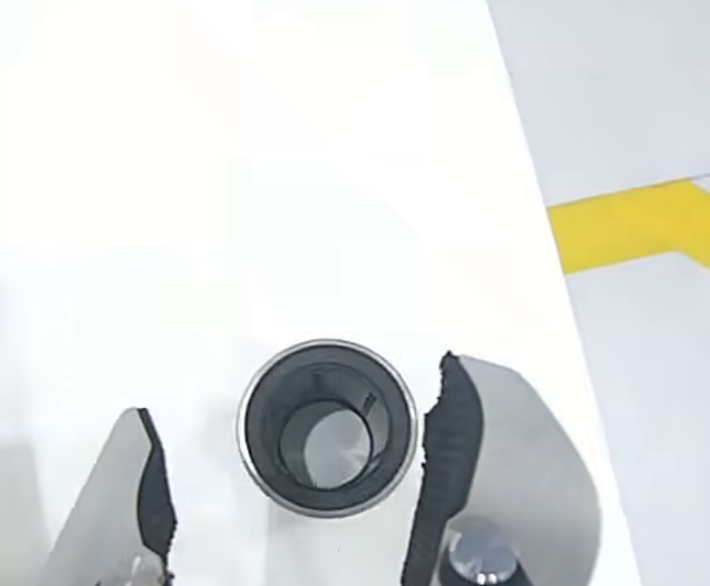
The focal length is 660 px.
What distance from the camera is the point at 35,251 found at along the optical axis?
0.269m

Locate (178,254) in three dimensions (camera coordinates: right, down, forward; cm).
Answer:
(-7.4, -1.5, 27.0)

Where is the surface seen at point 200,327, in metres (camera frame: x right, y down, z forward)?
(-0.064, 0.014, 0.261)

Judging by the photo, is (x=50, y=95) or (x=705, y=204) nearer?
(x=50, y=95)

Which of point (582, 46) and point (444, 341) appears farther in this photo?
point (582, 46)

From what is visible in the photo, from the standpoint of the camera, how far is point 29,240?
0.270m

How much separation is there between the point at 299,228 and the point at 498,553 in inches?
8.24

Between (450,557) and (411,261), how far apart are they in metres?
0.200

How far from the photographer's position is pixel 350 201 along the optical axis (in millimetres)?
278

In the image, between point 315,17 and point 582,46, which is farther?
point 582,46

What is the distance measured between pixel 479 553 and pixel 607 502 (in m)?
0.194

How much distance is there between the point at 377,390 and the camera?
0.195 m

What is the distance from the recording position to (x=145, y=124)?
0.285 m

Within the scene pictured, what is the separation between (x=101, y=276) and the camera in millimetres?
266

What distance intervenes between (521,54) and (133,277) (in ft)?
3.018

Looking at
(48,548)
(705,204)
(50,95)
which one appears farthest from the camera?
(705,204)

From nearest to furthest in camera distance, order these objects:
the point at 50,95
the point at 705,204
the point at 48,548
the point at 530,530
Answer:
the point at 530,530 < the point at 48,548 < the point at 50,95 < the point at 705,204

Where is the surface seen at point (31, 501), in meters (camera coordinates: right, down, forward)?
(-0.128, 0.080, 0.239)

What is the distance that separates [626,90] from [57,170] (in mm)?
939

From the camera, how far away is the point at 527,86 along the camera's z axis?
1.032 m

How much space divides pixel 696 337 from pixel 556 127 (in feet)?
1.164

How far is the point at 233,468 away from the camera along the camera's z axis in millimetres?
245

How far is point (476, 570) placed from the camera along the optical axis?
75 mm
